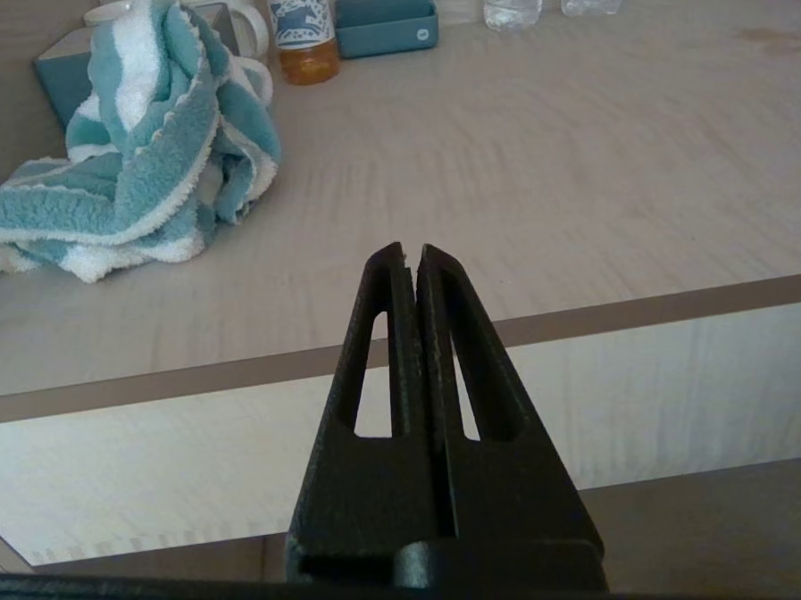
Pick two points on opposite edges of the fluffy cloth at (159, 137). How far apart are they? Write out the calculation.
True span ~ 17.4 cm
Endpoints: (65, 269), (225, 48)
Apparent span = sqrt((225 - 65)**2 + (269 - 48)**2) = 273 px
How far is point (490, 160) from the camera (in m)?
0.437
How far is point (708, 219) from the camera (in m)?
0.347
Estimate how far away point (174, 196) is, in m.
0.337
